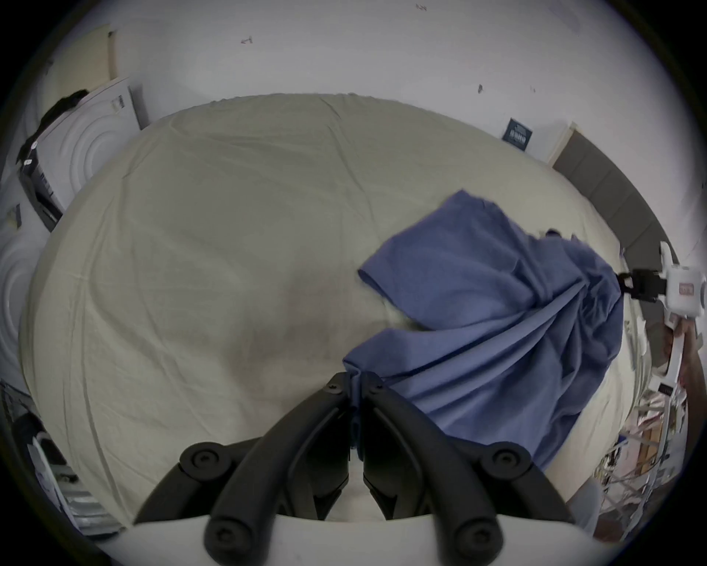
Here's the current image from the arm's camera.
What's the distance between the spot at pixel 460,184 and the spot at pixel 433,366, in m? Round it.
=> approx. 0.30 m
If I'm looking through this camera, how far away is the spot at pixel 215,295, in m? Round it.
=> approx. 0.15 m
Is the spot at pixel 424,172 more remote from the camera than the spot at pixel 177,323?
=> yes
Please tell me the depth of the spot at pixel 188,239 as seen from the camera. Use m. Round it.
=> approx. 0.17 m
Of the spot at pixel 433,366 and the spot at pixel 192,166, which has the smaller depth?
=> the spot at pixel 433,366
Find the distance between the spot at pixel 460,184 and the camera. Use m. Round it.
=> approx. 0.30 m
